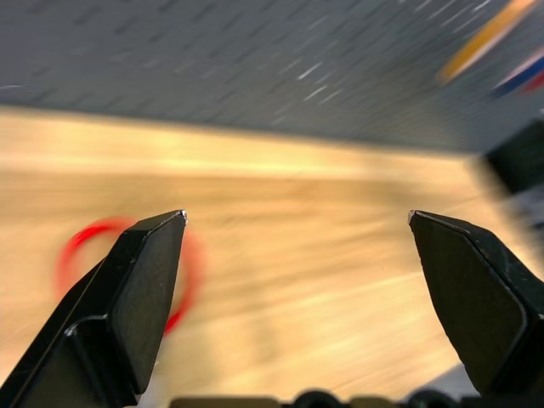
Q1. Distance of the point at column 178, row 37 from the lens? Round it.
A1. 26 centimetres

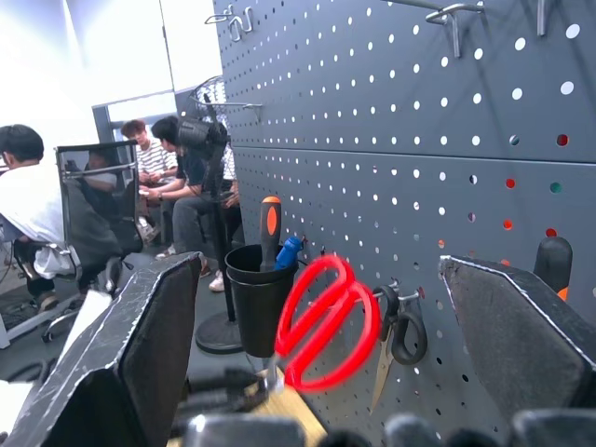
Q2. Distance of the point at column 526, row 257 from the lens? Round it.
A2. 22 centimetres

